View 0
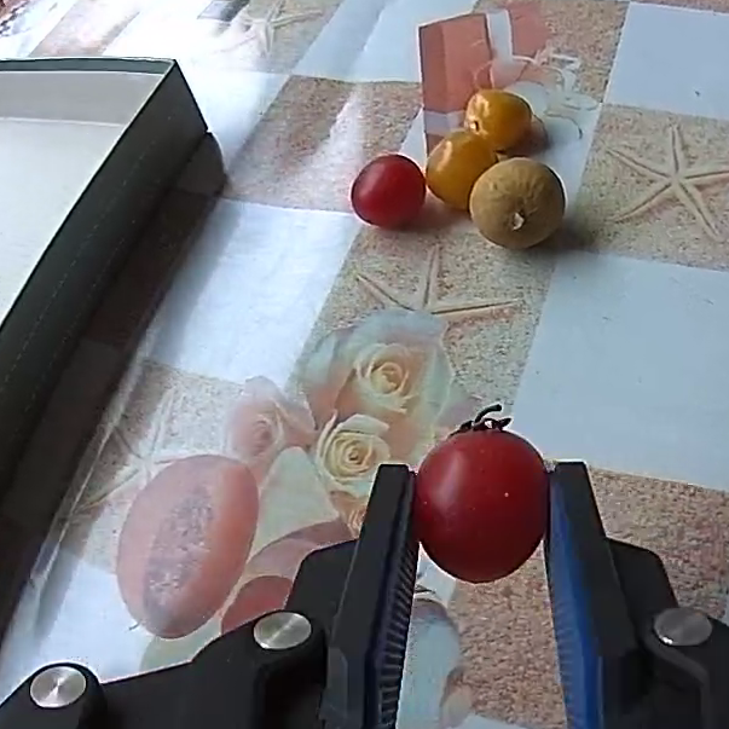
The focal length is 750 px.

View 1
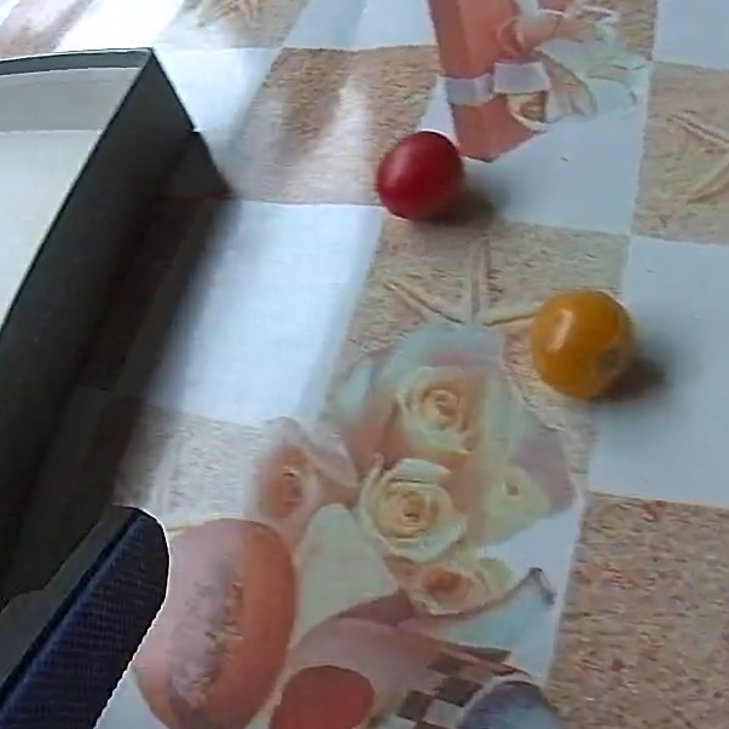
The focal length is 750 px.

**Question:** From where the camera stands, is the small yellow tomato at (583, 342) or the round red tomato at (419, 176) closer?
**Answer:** small yellow tomato

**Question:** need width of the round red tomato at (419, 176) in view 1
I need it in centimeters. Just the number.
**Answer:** 2.3

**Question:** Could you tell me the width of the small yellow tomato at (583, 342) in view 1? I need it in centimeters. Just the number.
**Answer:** 2.2

